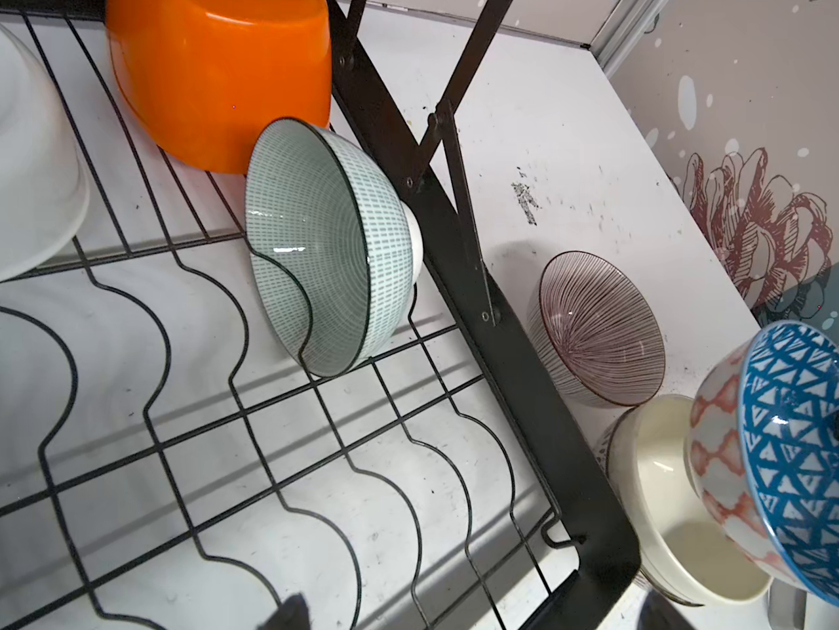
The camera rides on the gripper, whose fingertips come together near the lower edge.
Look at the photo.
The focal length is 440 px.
Operator: Does the rack at <537, 412> lie left or right of the jaws?
Robot: Right.
Operator: If the hand keeps moving straight where it points, how far until the fingertips are level with the rack at <537, 412>?
Robot: About 159 millimeters.
